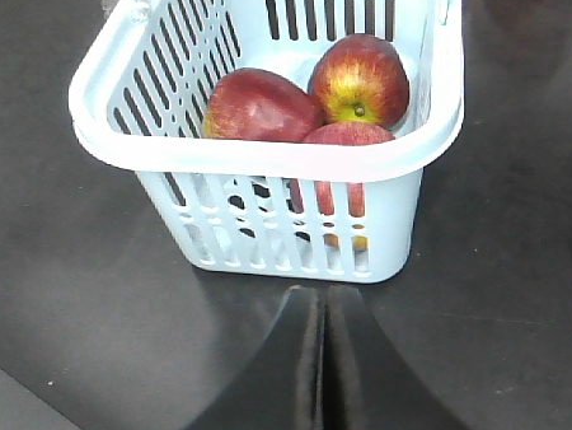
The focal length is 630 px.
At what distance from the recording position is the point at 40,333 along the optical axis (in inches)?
16.44

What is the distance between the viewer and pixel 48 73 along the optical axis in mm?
586

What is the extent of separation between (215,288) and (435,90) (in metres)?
0.202

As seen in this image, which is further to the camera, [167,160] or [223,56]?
[223,56]

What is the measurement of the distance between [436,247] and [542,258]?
0.067m

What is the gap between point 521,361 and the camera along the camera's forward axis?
36.7cm

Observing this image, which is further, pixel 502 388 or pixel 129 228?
pixel 129 228

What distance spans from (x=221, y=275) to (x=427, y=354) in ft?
0.470

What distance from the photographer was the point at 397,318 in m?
0.392

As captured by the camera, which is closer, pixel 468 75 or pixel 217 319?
pixel 217 319

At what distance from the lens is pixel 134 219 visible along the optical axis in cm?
46.8

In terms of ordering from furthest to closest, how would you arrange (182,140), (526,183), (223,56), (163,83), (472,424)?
(223,56) → (526,183) → (163,83) → (472,424) → (182,140)

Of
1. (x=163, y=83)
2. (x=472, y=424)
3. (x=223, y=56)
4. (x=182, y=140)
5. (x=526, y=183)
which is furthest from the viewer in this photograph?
(x=223, y=56)

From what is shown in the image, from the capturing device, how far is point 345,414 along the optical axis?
3.24 inches

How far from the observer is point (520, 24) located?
565 millimetres

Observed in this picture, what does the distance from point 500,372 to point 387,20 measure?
0.968 ft

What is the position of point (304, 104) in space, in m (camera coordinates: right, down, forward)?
(0.013, -0.074, 0.425)

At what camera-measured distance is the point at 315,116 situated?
0.426m

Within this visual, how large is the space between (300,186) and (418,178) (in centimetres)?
6.1

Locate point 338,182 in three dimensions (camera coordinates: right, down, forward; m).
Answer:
(0.026, -0.016, 0.306)

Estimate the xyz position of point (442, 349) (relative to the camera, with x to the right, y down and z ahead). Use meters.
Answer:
(0.094, 0.080, 0.378)

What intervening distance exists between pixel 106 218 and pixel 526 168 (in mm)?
309

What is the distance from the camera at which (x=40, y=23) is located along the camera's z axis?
63.8cm
